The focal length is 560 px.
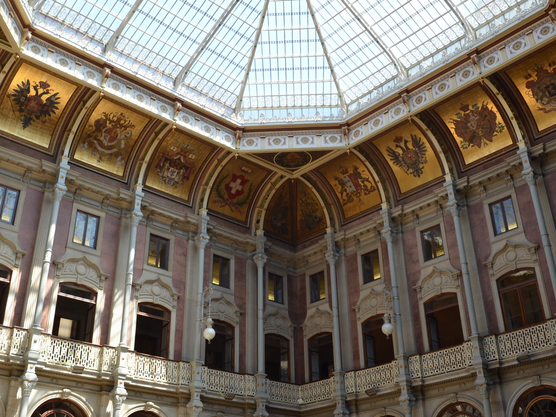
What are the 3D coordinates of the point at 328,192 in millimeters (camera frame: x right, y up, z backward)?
(2319, 755, -26031)

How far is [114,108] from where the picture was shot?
21594 mm

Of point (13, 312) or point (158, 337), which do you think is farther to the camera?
point (158, 337)

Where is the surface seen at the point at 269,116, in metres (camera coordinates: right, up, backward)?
(-0.36, 3.99, -24.39)

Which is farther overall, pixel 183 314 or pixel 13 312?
pixel 183 314

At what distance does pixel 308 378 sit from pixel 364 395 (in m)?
3.34

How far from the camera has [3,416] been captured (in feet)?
54.6

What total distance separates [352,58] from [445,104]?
4372mm

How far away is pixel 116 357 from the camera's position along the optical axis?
19344mm

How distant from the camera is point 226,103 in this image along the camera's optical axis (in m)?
24.1

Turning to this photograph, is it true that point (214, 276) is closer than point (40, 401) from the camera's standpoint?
No

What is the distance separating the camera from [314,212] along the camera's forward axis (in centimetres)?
2684

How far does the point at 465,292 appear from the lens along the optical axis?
2023 cm

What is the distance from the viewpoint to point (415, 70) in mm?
22031

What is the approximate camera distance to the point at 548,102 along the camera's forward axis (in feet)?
65.7

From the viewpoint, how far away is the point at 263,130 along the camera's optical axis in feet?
78.5

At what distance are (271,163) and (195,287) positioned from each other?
21.2 ft

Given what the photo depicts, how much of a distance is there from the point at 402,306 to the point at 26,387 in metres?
13.6

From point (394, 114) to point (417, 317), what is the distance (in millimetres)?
7967

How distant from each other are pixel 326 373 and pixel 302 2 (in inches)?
623

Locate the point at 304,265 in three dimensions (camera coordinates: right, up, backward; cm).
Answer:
(126, -268, -2675)
